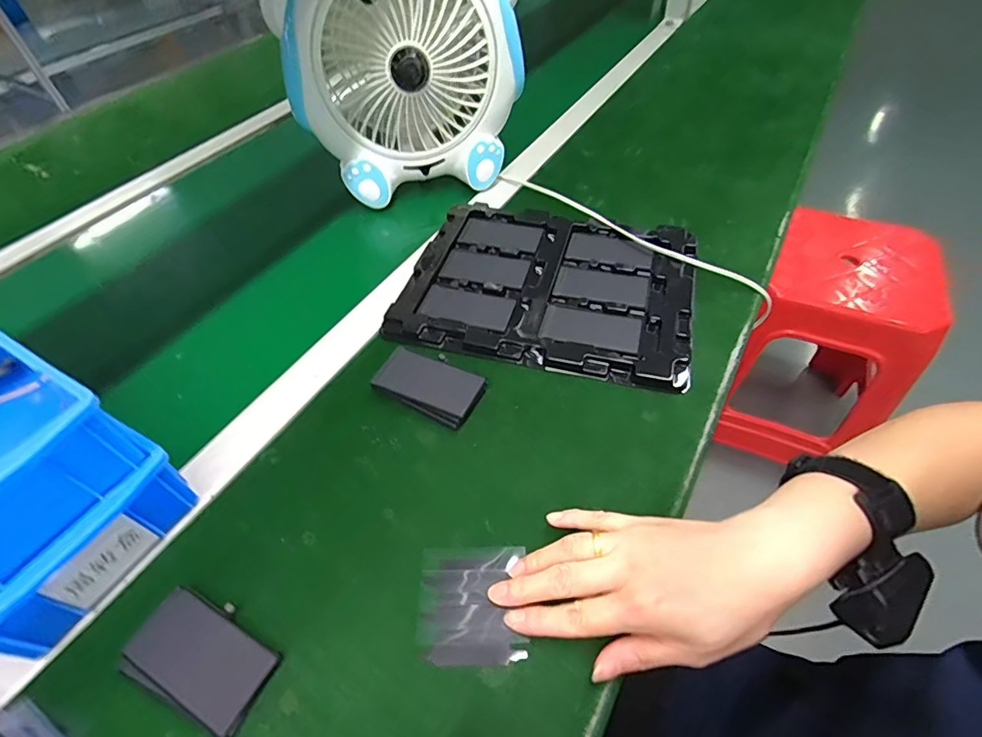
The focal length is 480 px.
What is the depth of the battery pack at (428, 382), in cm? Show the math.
Edges: (384, 362), (473, 409)
Physical size: about 8.5 cm
Size in the image = sqrt((473 - 384)^2 + (409 - 362)^2) = 101 px
Depth = focal length * physical size / size in the image = 480 * 8.5 / 101 = 40.4 cm
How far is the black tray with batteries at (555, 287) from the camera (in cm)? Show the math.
Edges: (391, 305), (692, 361)
Physical size: about 30.9 cm
Size in the image = sqrt((692 - 391)^2 + (361 - 305)^2) = 306 px
Depth = focal length * physical size / size in the image = 480 * 30.9 / 306 = 48.5 cm
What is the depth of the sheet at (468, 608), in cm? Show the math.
Edges: (474, 548), (474, 667)
Physical size: about 7.4 cm
Size in the image = 667 - 548 = 119 px
Depth = focal length * physical size / size in the image = 480 * 7.4 / 119 = 29.8 cm
